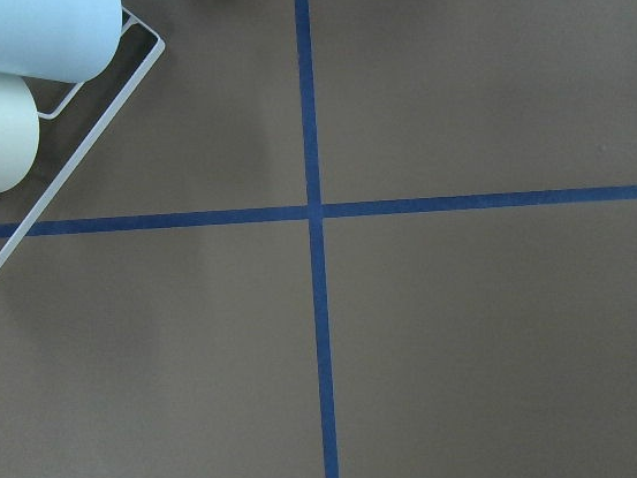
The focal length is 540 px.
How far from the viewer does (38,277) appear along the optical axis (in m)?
0.38

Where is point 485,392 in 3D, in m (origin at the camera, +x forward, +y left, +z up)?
(0.390, -0.119, -0.110)

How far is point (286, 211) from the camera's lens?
381mm

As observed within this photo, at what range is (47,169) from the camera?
37.5 centimetres

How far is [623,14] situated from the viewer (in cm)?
38.1

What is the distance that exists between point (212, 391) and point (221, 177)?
15.3 cm

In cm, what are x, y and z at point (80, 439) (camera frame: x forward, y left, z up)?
(38.4, 17.3, -14.5)

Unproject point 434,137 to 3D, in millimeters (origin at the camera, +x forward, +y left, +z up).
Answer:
(382, -82, 72)

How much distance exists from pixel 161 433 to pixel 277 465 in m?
0.09

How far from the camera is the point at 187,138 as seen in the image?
377 millimetres

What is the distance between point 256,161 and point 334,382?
0.551 ft

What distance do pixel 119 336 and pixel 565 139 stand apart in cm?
34.7

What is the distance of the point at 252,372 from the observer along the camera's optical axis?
385 mm

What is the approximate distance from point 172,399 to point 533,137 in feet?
1.04

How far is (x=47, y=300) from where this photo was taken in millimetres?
380

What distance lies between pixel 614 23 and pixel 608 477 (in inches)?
12.75

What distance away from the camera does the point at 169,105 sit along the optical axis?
1.235 ft

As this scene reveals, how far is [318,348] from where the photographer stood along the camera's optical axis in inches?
15.18
